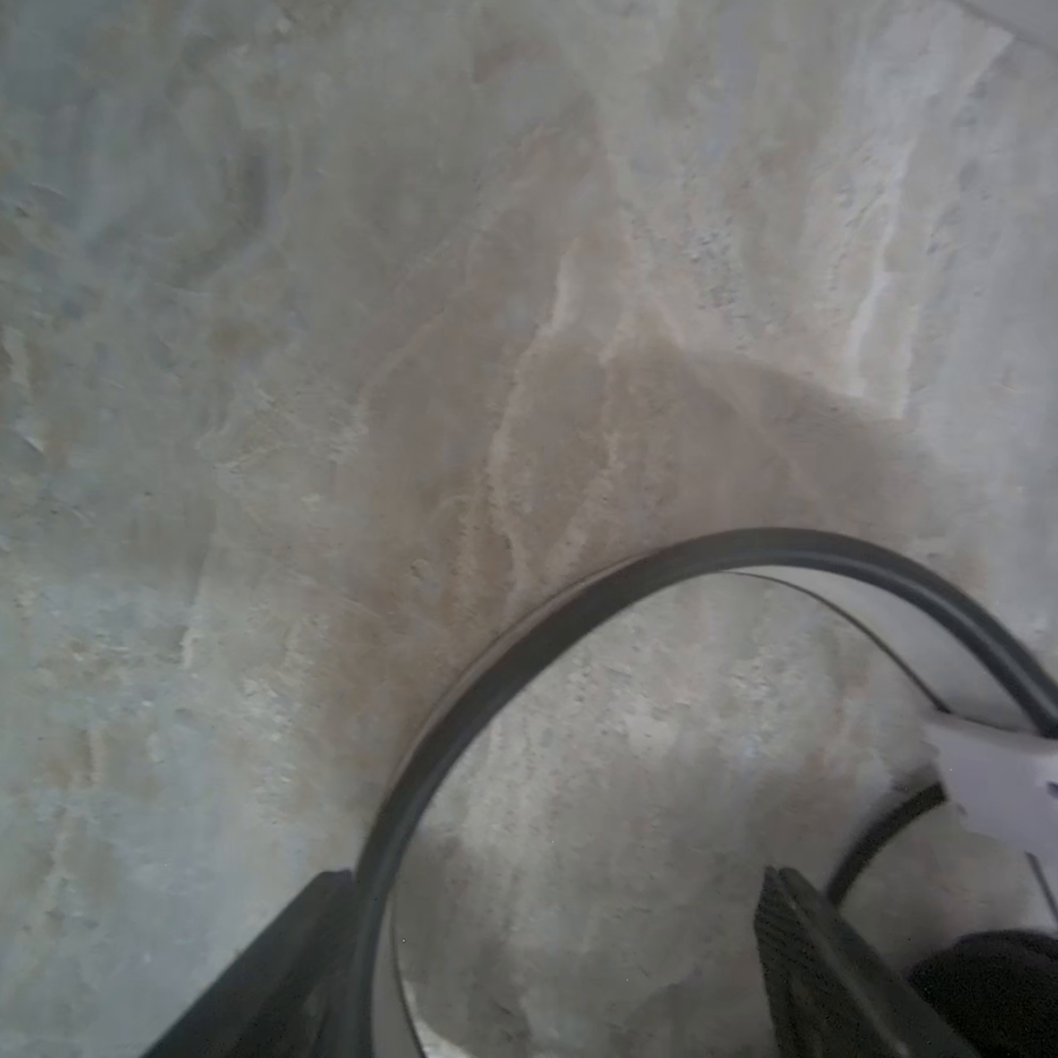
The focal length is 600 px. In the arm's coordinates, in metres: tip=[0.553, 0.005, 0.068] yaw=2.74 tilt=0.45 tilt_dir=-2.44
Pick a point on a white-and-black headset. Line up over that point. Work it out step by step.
White-and-black headset: at (1037, 780)
Going straight down, the gripper lands at: (504, 758)
Error right in the image ≈ 0.110 m
Error up in the image ≈ 0.003 m
Image right, in the arm's axes = (cos(yaw), sin(yaw)) = (cos(2.74), sin(2.74)) = (-0.920, 0.391)
Image up, in the arm's axes = (-sin(yaw), cos(yaw)) = (-0.391, -0.920)
Move = error right · image right + error up · image up = 0.110 · (-0.920, 0.391) + 0.003 · (-0.391, -0.920) = (-0.102, 0.040) m
Goal = tip + move = (0.553, 0.005) + (-0.102, 0.040) = (0.451, 0.045) m
Distance to move = √((-0.102)² + 0.040²) = 0.110 m
Lined up before the move (within 0.02 m)? 0.110 ≥ 0.02, so no
